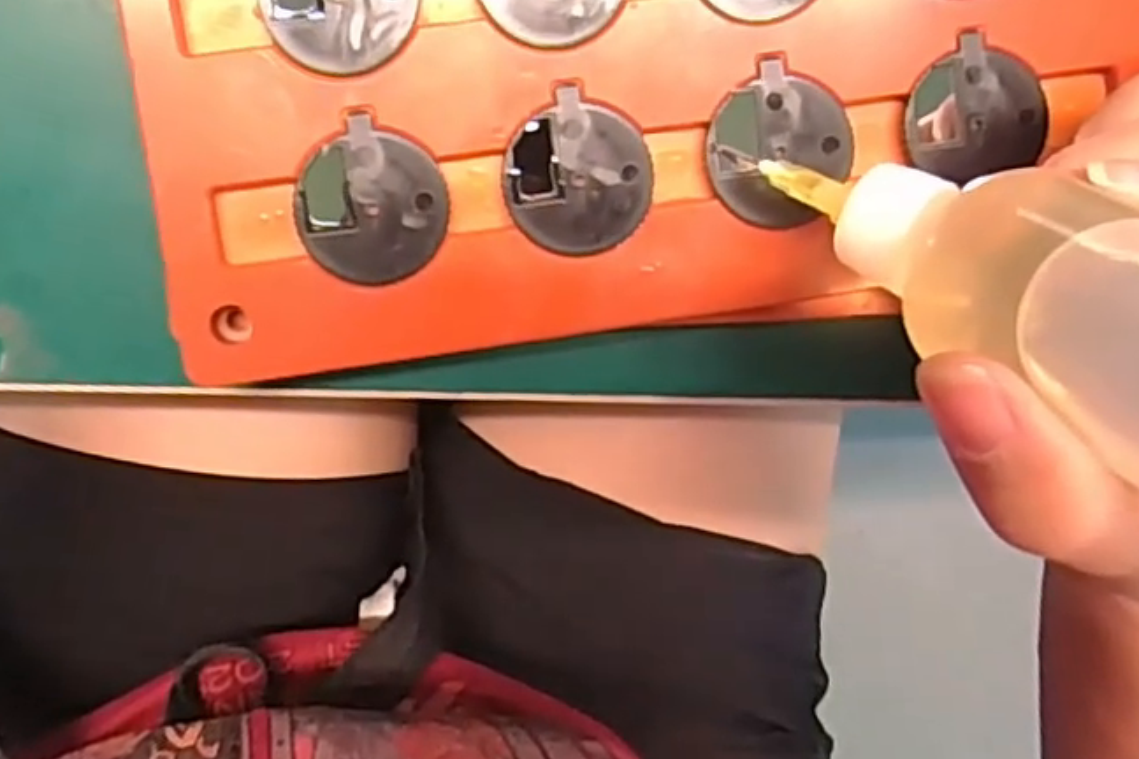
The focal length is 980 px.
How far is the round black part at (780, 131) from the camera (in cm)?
18.8
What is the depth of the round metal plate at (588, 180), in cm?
18.6
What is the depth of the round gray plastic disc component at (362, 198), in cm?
18.4
